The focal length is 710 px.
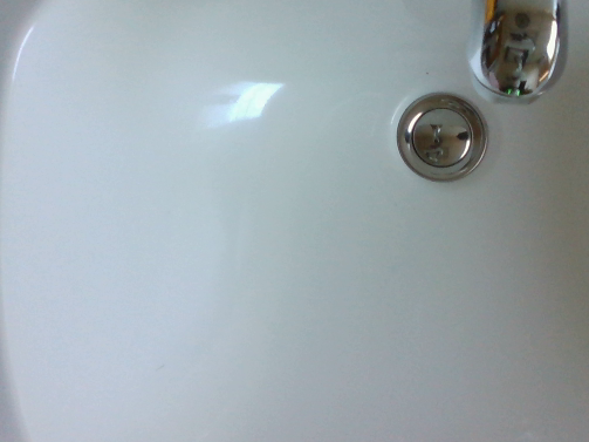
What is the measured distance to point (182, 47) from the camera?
1.172 ft

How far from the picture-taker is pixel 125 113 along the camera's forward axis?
360 mm

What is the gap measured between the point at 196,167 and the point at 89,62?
0.237 ft

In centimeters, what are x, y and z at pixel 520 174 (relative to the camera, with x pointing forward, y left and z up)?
(36.7, -11.8, 2.4)

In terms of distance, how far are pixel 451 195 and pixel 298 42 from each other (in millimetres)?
112

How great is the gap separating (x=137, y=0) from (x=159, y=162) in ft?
0.263

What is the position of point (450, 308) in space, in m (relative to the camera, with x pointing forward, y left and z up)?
(0.370, -0.081, -0.046)

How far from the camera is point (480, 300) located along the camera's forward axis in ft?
1.211

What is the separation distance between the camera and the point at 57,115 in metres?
0.349

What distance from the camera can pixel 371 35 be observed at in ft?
1.171

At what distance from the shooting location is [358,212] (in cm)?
37.4

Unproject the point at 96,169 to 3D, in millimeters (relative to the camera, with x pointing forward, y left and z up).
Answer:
(359, 98, 26)

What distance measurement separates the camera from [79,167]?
356 mm

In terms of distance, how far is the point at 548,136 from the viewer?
36.5 cm

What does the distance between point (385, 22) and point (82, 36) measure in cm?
14.8

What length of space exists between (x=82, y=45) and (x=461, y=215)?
0.683 ft

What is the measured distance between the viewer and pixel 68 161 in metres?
0.354
